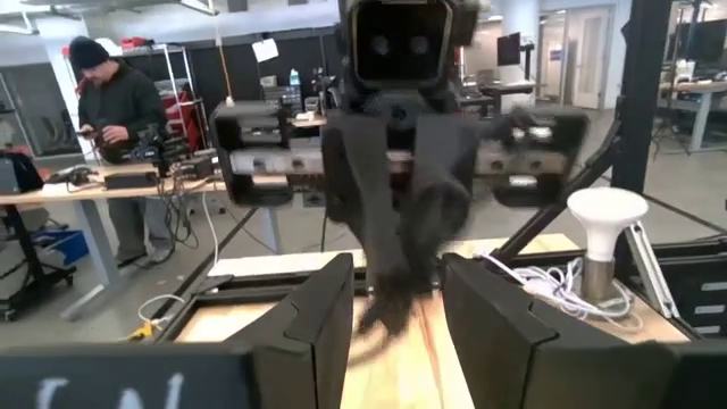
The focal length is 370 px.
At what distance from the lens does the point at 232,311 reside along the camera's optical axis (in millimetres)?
628

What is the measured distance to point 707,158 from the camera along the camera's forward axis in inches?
156.04

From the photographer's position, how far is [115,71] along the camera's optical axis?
2194mm

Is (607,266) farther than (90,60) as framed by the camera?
No

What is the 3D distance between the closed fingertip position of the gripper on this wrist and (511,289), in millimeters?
38

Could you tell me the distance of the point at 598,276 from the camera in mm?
527

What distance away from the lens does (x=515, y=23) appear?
4259 millimetres

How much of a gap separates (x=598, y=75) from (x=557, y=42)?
67.0cm

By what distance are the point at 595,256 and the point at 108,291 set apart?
2.935 m

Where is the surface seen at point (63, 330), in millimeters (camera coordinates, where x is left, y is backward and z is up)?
(1761, -2113, -707)

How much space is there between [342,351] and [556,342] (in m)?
0.046

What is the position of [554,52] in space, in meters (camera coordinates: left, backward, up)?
(-2.353, -4.560, 1.941)

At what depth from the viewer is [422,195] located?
0.143 metres

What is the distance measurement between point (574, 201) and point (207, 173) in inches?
72.45

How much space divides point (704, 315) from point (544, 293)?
12.54 inches

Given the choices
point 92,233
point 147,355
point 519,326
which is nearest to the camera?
point 147,355

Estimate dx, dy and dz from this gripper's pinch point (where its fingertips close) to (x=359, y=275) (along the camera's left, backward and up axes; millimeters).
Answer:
(23, -564, -104)

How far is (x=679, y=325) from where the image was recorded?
0.495 m

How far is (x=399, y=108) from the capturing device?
0.587 ft

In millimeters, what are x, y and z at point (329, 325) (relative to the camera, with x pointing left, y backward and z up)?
(7, -71, -23)

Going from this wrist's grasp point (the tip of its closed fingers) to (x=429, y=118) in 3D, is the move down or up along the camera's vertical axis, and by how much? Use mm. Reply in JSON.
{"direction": "up", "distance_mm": 59}

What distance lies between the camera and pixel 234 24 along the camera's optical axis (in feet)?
14.683

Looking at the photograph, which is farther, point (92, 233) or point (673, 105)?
point (673, 105)

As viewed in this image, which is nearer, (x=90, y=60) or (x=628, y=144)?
(x=628, y=144)

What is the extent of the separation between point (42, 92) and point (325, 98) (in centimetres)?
351.8

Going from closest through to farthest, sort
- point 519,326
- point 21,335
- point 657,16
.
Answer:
point 519,326 < point 657,16 < point 21,335

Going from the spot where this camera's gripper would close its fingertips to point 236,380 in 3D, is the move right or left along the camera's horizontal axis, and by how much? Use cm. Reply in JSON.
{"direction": "left", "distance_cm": 2.3}
